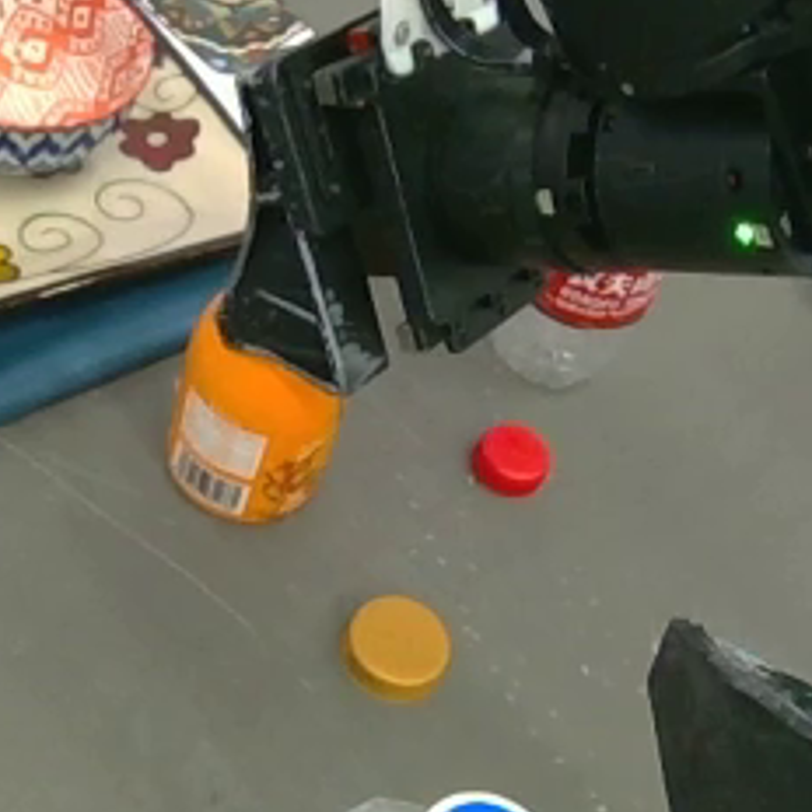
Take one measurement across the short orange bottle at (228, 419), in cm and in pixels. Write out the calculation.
Actual size ≈ 6.4 cm
Endpoints: (180, 382), (313, 485)
Size in the image = sqrt((313 - 180)^2 + (485 - 382)^2) = 168 px
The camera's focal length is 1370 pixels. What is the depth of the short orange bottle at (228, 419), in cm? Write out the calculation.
Depth = focal length * actual size / size in the image = 1370 * 6.4 / 168 = 52.2 cm
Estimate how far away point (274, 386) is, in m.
0.478
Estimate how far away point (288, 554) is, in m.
0.537
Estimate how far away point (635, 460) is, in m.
0.602
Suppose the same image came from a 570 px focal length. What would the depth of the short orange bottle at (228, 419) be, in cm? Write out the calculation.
Depth = focal length * actual size / size in the image = 570 * 6.4 / 168 = 21.7 cm
